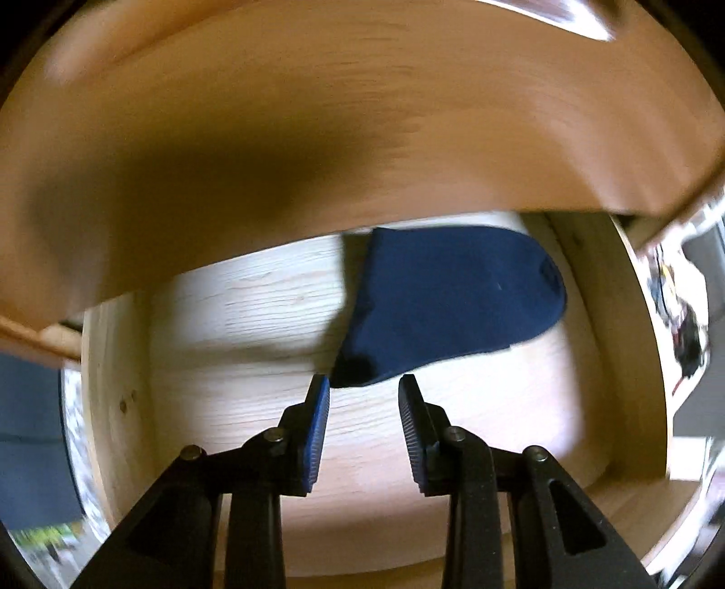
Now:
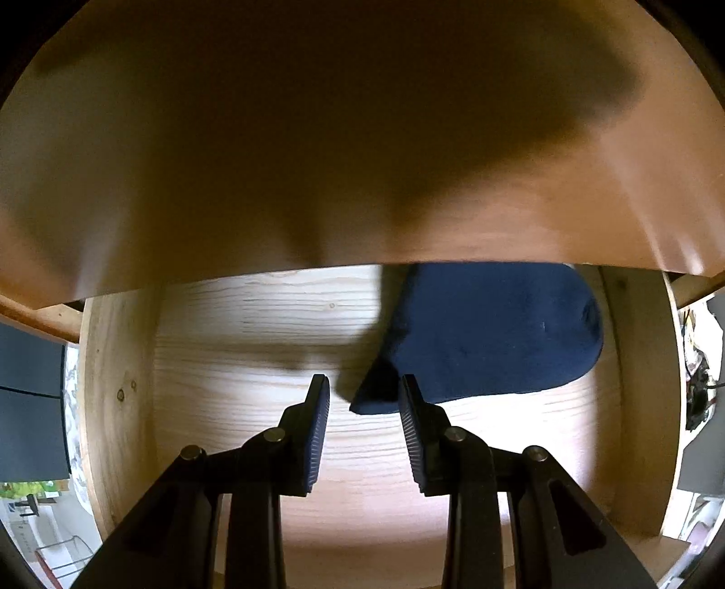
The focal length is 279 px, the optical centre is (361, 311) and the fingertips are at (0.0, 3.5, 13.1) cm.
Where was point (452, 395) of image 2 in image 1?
[421, 362]
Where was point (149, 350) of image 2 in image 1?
[144, 361]
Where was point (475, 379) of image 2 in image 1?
[442, 344]
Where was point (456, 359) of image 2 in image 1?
[421, 328]
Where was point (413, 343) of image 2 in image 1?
[379, 319]
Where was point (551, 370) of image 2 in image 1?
[517, 325]
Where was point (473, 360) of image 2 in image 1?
[437, 327]
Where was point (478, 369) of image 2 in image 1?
[443, 334]
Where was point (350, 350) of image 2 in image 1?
[323, 335]
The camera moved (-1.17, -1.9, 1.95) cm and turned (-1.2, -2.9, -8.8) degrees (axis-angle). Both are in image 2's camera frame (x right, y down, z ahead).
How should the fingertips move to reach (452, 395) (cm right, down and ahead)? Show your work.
Same point in image 1: (421, 362)
Lens distortion: too large to triangulate
Depth ≈ 14.8 cm
Right of the camera ≈ 5.2 cm
Down from the camera ≈ 4.8 cm
From the fingertips = (right, down, depth) - fingertips = (5.2, 4.8, 14.8) - (0.0, 3.5, 13.1) = (5.2, 1.3, 1.7) cm
If I closed now, would that point be between the fingertips? no
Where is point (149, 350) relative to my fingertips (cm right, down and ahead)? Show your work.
Same point in image 1: (144, 361)
Lens distortion: too large to triangulate
Depth ≈ 16.0 cm
Right of the camera ≈ -15.6 cm
Down from the camera ≈ 2.9 cm
From the fingertips = (right, down, depth) - fingertips = (-15.6, 2.9, 16.0) - (0.0, 3.5, 13.1) = (-15.6, -0.6, 2.9) cm
If I closed now, would that point be between the fingertips? no
